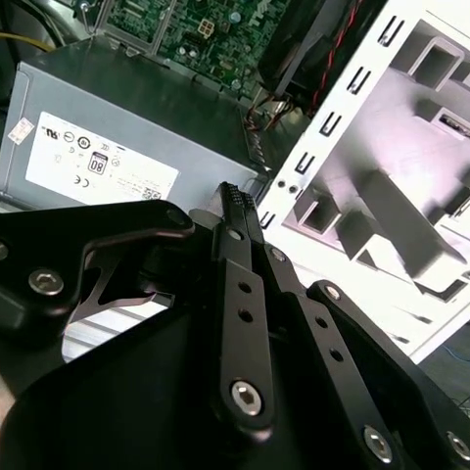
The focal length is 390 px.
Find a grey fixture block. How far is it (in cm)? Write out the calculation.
Pixel: (428, 58)
Endpoints: (415, 80), (442, 38)
Span in the image = sqrt((442 - 415)**2 + (80 - 38)**2) = 50 px
True span ~ 3.8 cm
Distance = focal length * true span / span in the image = 390 * 3.8 / 50 = 29.6 cm
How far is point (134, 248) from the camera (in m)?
0.102
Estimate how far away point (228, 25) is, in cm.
29.6
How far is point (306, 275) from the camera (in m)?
0.449
